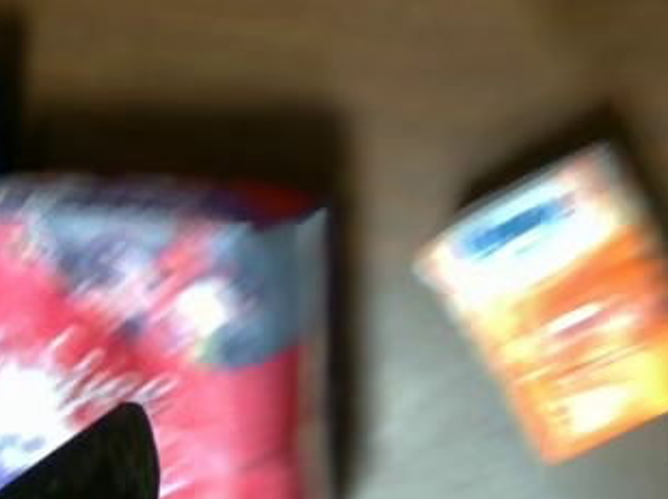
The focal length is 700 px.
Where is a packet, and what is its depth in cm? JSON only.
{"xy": [554, 273], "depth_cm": 18.2}
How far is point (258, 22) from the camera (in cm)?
22.4
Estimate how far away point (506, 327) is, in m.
0.189
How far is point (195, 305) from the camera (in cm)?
18.0
